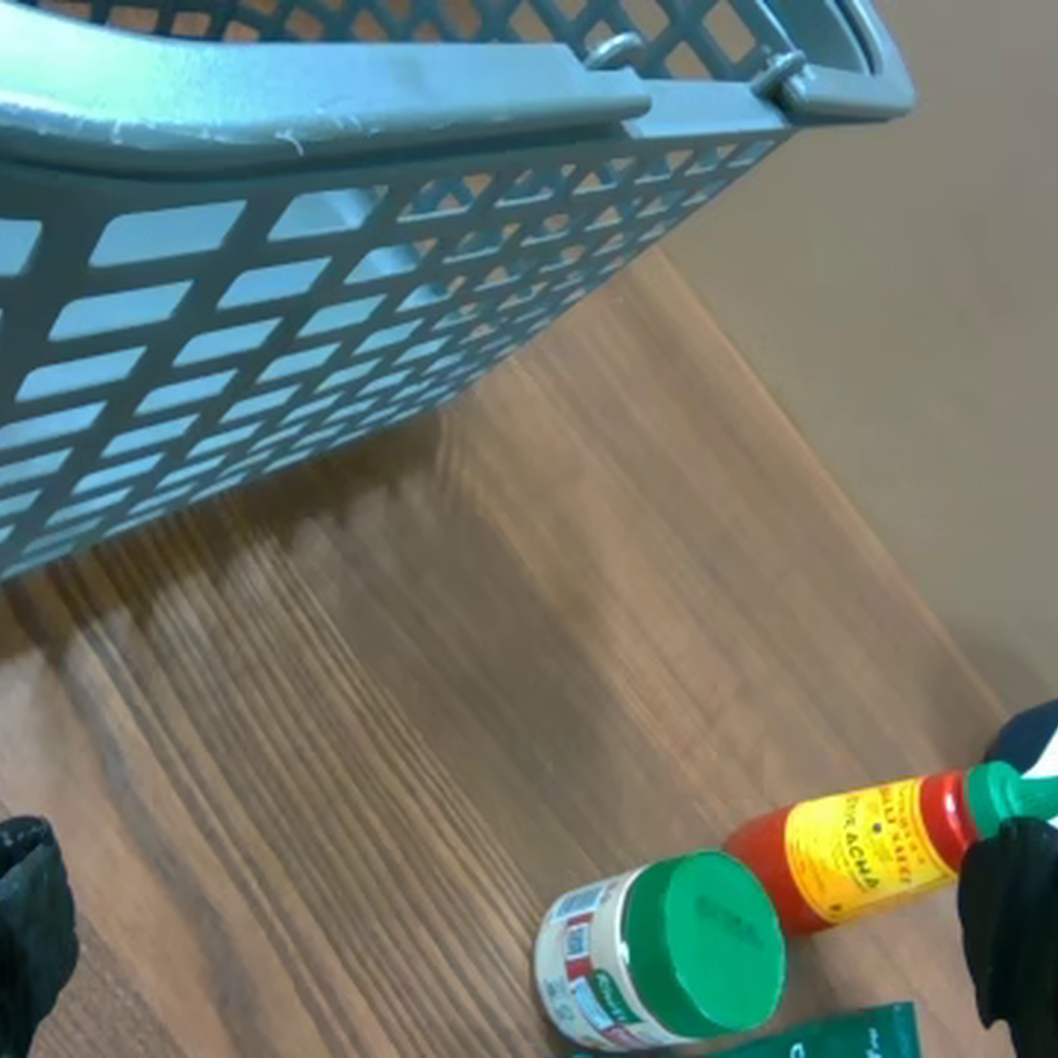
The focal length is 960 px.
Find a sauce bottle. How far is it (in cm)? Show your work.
Location: (844, 853)
Endpoints: (896, 782), (933, 890)
Size in the image = sqrt((933 - 896)**2 + (890 - 782)**2) = 114 px
Physical size ~ 4.9 cm
Distance = focal length * physical size / size in the image = 960 * 4.9 / 114 = 41.3 cm
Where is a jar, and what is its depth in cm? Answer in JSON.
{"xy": [662, 938], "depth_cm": 34.6}
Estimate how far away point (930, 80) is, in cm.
66.3
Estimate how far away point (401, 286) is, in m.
0.25
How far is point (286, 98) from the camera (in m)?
0.13
